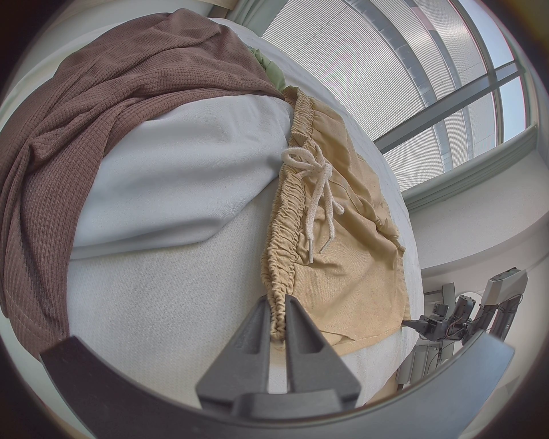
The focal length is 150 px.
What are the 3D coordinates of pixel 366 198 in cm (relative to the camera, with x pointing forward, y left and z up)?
(21.3, -14.9, 3.3)

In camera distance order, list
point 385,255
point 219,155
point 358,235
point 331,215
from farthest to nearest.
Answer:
point 385,255
point 358,235
point 331,215
point 219,155

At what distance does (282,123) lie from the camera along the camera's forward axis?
0.485 feet

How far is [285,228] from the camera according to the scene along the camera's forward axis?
0.110m

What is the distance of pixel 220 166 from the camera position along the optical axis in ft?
0.310

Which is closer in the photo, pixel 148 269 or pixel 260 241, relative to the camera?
pixel 148 269

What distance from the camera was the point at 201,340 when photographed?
6.8 cm

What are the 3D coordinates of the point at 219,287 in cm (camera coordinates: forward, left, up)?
(8.7, 3.5, -4.4)

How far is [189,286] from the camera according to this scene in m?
0.077

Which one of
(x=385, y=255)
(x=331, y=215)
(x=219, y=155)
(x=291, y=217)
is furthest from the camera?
(x=385, y=255)

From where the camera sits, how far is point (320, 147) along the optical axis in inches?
6.69

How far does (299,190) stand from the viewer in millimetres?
132

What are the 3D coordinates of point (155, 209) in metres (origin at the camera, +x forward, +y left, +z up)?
(0.064, 0.061, 0.005)

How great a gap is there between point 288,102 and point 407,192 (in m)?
1.930

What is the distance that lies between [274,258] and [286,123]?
148 mm

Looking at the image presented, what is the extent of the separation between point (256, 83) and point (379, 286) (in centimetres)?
36.4

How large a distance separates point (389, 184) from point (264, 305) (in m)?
0.873

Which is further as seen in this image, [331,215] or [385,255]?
[385,255]

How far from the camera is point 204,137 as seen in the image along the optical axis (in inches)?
3.24

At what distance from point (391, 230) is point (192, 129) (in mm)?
381

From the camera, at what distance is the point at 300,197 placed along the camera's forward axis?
12.9 cm

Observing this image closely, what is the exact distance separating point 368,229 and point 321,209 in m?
0.108

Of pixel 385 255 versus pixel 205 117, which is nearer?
pixel 205 117
